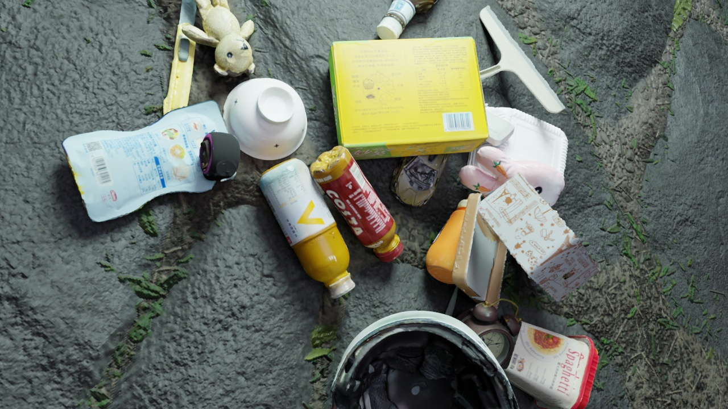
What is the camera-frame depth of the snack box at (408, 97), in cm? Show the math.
Edge pixels: (333, 97), (483, 97)
Real size across the line of sight ≈ 21.7 cm
Apparent size = 483 - 333 = 150 px
Focal length ≈ 520 px
Depth = focal length * real size / apparent size = 520 * 21.7 / 150 = 75.2 cm
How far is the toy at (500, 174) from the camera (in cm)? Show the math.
Edge pixels: (462, 167), (558, 199)
Real size across the line of sight ≈ 15.6 cm
Apparent size = sqrt((558 - 462)^2 + (199 - 167)^2) = 101 px
Depth = focal length * real size / apparent size = 520 * 15.6 / 101 = 80.3 cm
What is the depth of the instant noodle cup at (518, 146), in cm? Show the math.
Edge pixels: (469, 153), (567, 153)
Real size across the line of sight ≈ 16.2 cm
Apparent size = 567 - 469 = 98 px
Depth = focal length * real size / apparent size = 520 * 16.2 / 98 = 86.0 cm
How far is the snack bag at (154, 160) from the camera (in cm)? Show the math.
Edge pixels: (72, 174), (227, 130)
Real size across the line of sight ≈ 19.8 cm
Apparent size = sqrt((227 - 72)^2 + (174 - 130)^2) = 161 px
Depth = focal length * real size / apparent size = 520 * 19.8 / 161 = 64.0 cm
